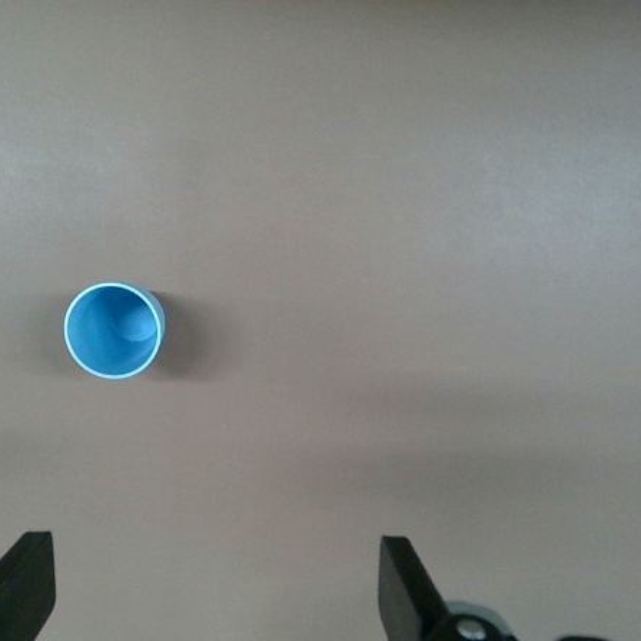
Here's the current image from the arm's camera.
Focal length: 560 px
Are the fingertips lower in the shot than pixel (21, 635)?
No.
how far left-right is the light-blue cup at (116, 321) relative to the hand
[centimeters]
12.6 cm left.
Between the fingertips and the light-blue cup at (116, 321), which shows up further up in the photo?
The light-blue cup at (116, 321).
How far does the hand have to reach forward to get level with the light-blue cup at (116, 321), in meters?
0.393 m.
